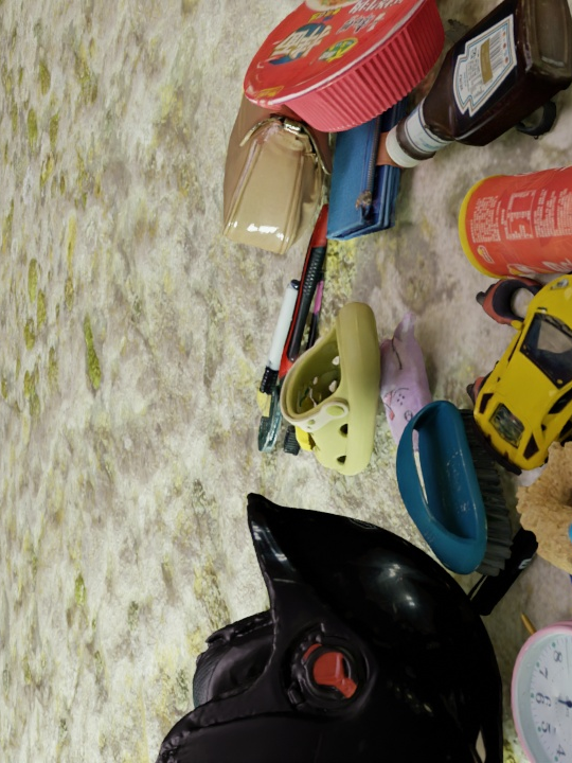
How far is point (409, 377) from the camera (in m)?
0.769
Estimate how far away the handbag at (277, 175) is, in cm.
92.1
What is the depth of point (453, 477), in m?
0.670
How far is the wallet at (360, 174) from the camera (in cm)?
86.1
